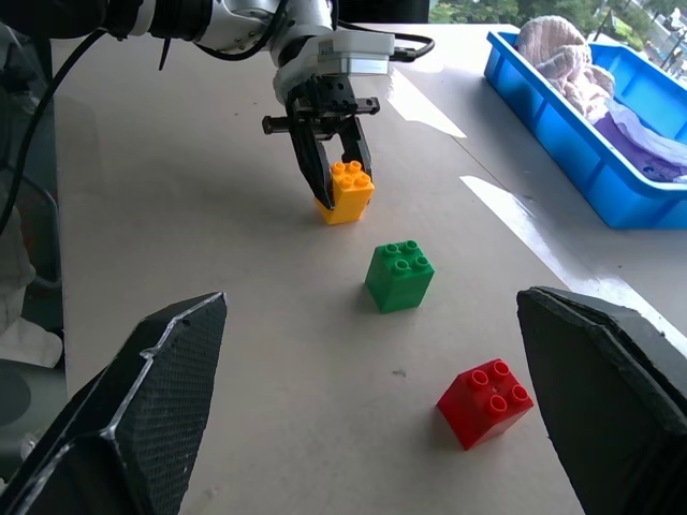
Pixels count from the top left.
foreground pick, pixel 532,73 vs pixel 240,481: pixel 240,481
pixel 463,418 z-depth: 22.0 centimetres
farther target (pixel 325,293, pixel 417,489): pixel 325,293
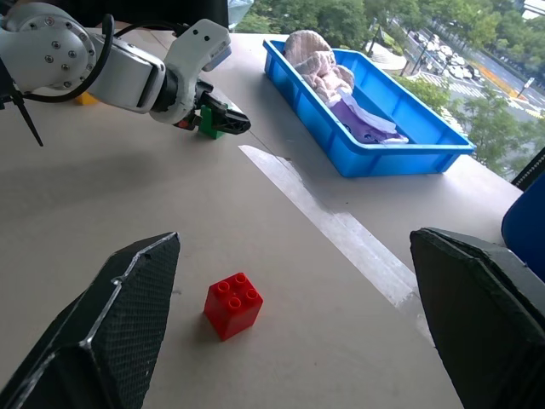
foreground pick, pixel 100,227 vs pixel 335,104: pixel 100,227
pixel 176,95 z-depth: 34.2 centimetres
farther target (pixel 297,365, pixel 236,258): pixel 236,258
